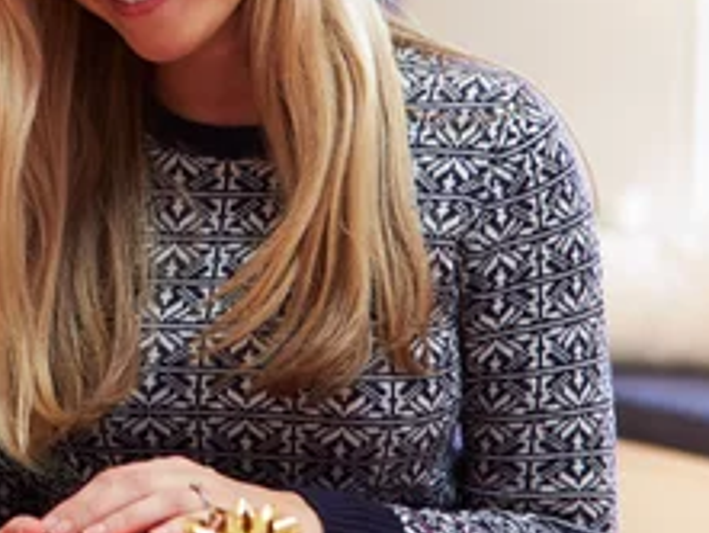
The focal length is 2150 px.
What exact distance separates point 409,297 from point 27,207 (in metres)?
0.35

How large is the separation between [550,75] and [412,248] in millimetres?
3772

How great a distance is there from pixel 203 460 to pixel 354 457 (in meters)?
0.13

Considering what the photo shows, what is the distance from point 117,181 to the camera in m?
1.96

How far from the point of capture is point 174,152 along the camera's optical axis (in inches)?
77.8

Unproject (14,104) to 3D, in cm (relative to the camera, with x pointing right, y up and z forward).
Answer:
(-30, 14, 190)

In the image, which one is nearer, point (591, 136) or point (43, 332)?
point (43, 332)

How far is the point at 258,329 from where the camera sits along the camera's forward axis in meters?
1.88

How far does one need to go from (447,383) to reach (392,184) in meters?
0.18

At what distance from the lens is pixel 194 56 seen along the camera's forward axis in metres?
2.00

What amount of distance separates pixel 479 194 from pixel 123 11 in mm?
356

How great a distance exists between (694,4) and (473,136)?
11.8 feet

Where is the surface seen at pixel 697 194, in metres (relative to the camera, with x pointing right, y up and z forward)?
(0.87, 0.18, 5.52)

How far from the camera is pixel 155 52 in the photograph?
1899 mm

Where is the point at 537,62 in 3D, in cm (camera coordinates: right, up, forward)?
(47, 53, 562)

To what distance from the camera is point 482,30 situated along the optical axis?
5713mm

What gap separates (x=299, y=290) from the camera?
6.14 feet

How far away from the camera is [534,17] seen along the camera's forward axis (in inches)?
221

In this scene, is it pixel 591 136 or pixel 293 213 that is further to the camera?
pixel 591 136

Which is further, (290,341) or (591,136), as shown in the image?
(591,136)

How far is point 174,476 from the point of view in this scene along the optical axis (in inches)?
62.3
